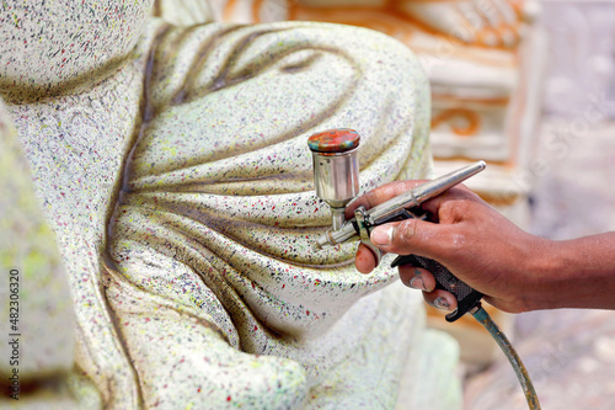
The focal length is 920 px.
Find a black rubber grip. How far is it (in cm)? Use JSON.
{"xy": [444, 283], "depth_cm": 71.4}
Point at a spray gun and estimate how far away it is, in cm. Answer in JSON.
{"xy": [399, 207], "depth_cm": 66.2}
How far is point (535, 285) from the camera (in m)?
0.673
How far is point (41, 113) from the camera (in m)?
0.707
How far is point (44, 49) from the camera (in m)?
0.684
